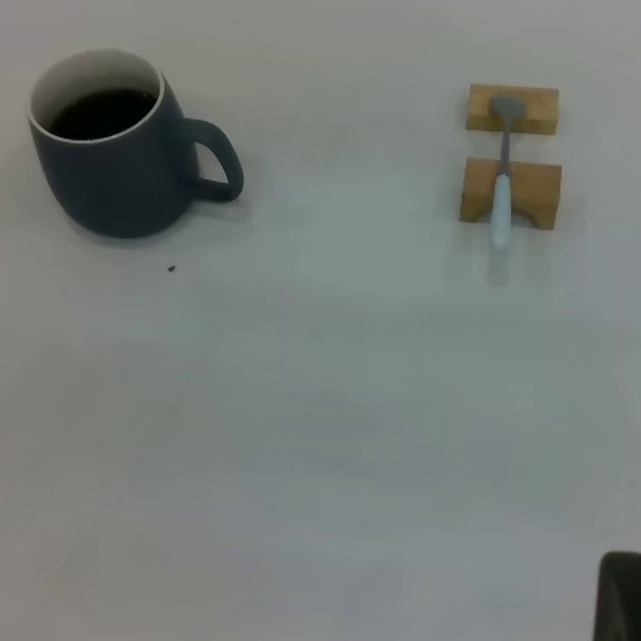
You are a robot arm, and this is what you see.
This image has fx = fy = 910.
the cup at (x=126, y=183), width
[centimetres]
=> 8.9
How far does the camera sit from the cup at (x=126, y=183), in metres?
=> 0.543
